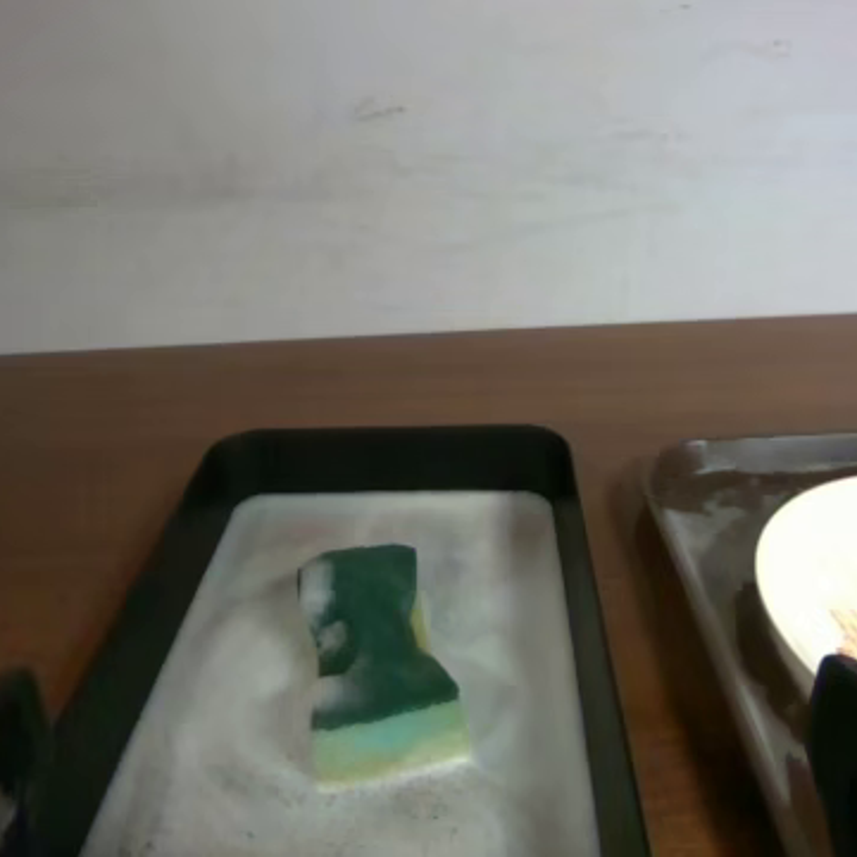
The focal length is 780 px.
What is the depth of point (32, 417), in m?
0.54
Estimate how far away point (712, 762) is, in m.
0.28
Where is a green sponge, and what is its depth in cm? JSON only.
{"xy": [386, 722], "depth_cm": 26.6}
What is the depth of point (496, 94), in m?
0.53
